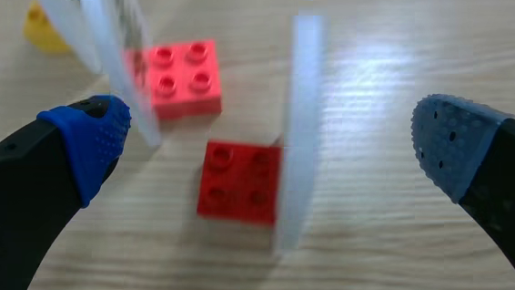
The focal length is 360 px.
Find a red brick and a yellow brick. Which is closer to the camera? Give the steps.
Red brick: pixel (240, 182), depth ≈ 15.2 cm
Yellow brick: pixel (45, 36), depth ≈ 18.4 cm
Depths: 15.2 < 18.4
Answer: red brick
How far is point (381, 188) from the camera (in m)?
0.168
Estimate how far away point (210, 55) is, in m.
0.173
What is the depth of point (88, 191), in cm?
9.3
